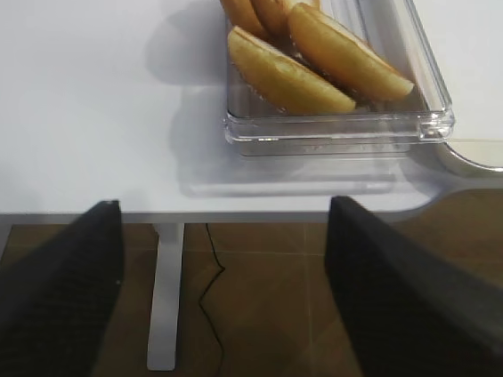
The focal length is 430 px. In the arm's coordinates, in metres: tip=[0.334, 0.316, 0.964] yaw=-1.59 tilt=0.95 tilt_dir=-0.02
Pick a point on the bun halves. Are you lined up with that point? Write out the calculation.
Bun halves: pixel (325, 45)
Where the gripper would land if lowered vertically: (218, 340)
Error right in the image ≈ 0.066 m
Error up in the image ≈ 0.154 m
Image right, in the arm's axes = (cos(yaw), sin(yaw)) = (cos(-1.59), sin(-1.59)) = (-0.019, -1.000)
Image up, in the arm's axes = (-sin(yaw), cos(yaw)) = (1.000, -0.019)
Move = error right * image right + error up * image up = 0.066 * (-0.019, -1.000) + 0.154 * (1.000, -0.019) = (0.153, -0.069) m
Target = tip + move = (0.334, 0.316) + (0.153, -0.069) = (0.487, 0.247) m
Length of the move = sqrt(0.153^2 + (-0.069)^2) = 0.168 m
Lined up (within 0.02 m)? 0.168 >= 0.02, so no
